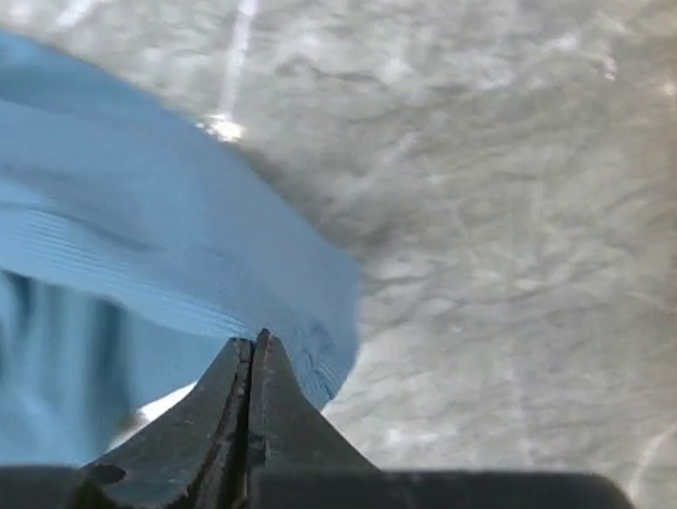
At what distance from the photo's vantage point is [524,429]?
0.305m

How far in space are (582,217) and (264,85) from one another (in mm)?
149

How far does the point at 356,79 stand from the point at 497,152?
6.8 cm

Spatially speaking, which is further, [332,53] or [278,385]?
[332,53]

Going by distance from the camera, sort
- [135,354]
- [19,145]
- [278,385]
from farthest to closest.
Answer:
1. [135,354]
2. [19,145]
3. [278,385]

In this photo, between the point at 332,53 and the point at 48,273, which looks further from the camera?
the point at 332,53

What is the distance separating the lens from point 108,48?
30.0cm

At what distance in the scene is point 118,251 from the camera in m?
0.266

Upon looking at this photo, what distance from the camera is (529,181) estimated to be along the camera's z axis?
294 millimetres

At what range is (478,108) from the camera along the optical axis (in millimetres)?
292

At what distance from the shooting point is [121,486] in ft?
0.222

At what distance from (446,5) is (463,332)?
0.461ft

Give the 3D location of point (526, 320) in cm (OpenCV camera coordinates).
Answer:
(8.1, 2.9, 30.0)

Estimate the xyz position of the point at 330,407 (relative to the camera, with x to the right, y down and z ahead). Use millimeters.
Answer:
(-4, 71, 309)

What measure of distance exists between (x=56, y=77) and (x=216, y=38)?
0.076 metres

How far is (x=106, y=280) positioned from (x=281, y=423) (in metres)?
0.188

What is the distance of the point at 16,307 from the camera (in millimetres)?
298

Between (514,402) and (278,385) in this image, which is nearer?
(278,385)

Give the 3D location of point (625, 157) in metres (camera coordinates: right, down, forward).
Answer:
(0.119, -0.040, 0.291)

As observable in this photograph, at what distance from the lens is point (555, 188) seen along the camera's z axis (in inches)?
11.56

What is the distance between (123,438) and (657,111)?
279 millimetres

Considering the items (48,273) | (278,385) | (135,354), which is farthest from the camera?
(135,354)

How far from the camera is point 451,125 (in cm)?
29.4
